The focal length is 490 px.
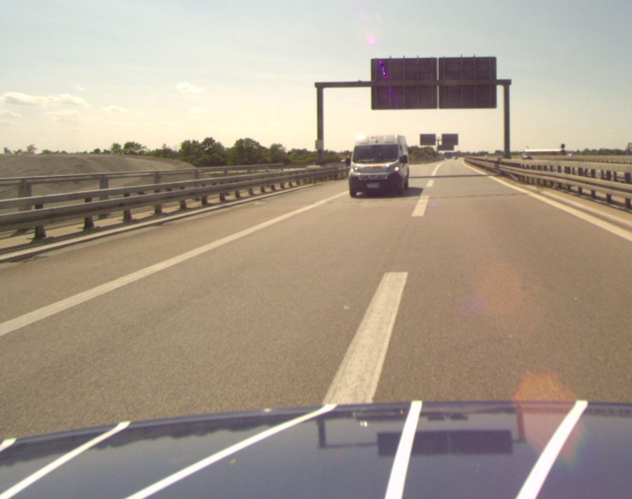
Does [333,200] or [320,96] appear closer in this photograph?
[333,200]

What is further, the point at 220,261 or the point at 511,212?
the point at 511,212

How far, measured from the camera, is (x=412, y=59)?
118ft

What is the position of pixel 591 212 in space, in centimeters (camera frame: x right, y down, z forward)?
(696, -81, 1127)

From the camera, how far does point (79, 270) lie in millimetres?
8875

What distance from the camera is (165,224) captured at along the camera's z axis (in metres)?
13.7

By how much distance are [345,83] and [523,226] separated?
97.3 feet

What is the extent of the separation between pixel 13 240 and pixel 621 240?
11.9 m

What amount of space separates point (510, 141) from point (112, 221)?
29.6 m

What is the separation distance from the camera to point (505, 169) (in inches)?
1122

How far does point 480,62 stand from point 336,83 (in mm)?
11566

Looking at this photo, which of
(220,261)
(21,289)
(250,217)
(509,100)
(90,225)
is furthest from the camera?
(509,100)

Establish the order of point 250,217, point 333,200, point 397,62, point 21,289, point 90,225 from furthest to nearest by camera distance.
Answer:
point 397,62 > point 333,200 > point 250,217 > point 90,225 > point 21,289

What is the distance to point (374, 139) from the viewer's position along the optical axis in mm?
19280

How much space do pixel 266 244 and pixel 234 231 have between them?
7.68ft

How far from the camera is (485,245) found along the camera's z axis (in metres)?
8.51

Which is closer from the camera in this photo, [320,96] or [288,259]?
[288,259]

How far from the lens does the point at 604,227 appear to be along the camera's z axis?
9.40 meters

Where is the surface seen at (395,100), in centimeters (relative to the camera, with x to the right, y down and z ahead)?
(631, -1163, 3699)

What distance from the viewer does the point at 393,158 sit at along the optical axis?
62.2 feet

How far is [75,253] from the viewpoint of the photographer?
10.4 m

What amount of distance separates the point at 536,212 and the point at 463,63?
1056 inches

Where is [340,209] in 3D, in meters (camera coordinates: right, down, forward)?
(0.89, -1.27, 15.66)
